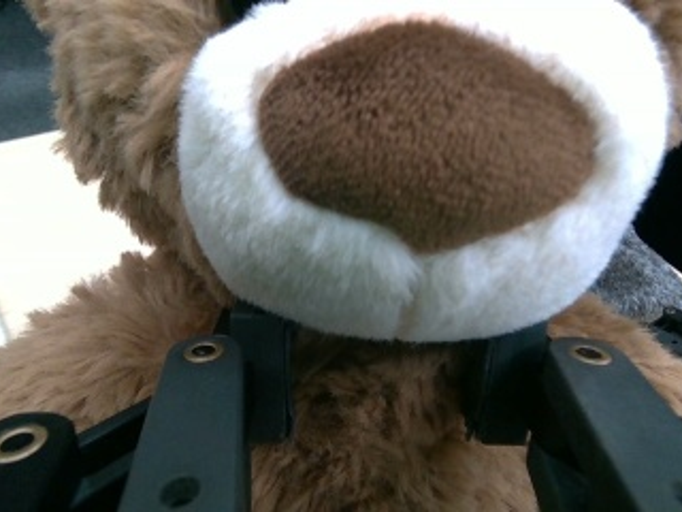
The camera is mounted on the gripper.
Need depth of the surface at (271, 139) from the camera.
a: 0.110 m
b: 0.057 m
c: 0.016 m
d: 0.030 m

b

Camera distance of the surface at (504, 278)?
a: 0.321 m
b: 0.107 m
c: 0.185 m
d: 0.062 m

d

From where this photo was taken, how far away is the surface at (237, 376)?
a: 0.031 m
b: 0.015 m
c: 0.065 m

c

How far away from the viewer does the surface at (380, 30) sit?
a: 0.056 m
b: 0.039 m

a

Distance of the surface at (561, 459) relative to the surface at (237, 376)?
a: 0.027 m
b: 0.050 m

b

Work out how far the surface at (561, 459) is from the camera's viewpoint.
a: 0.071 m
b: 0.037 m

a

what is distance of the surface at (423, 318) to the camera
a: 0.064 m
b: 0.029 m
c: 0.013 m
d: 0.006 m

a

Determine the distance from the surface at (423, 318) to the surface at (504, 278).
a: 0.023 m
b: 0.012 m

b

